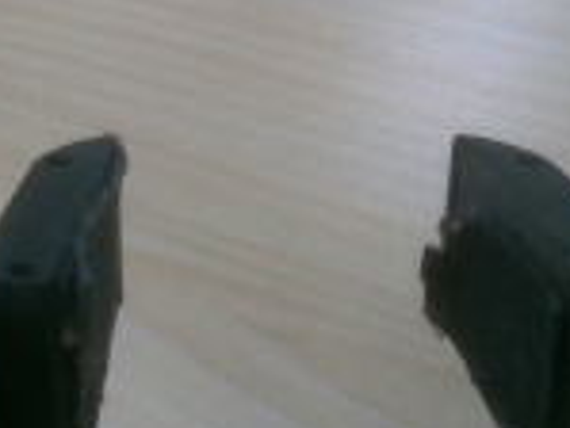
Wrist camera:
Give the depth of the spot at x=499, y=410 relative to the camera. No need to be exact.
approx. 9 centimetres
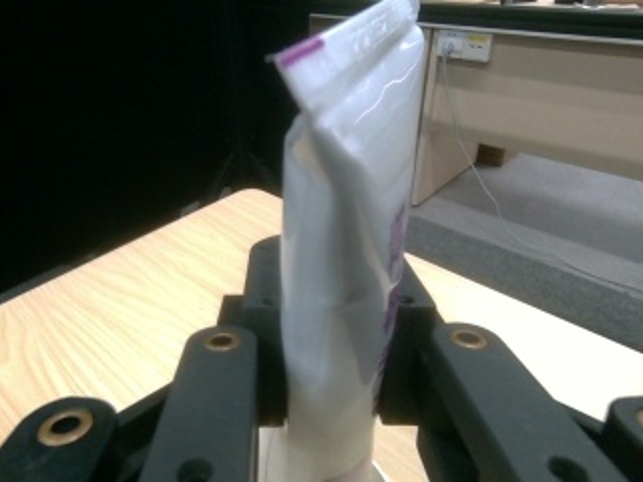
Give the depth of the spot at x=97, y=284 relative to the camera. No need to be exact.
approx. 43 centimetres
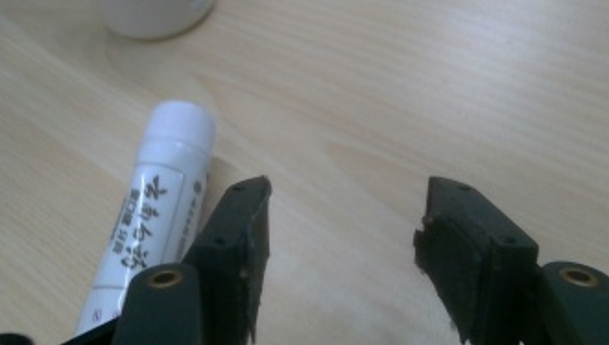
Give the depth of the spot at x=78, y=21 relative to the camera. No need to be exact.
approx. 26 centimetres
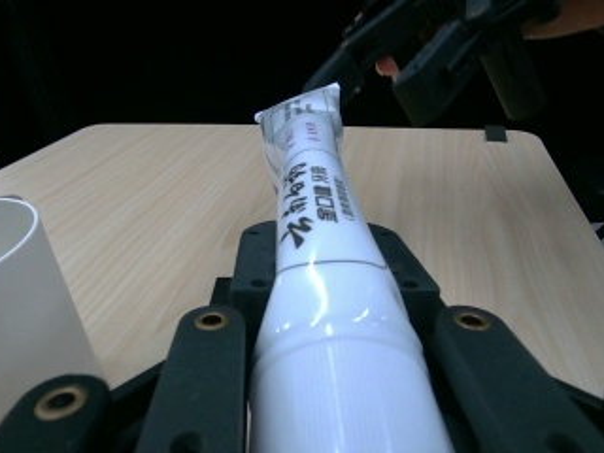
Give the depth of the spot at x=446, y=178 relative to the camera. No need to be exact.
approx. 38 centimetres
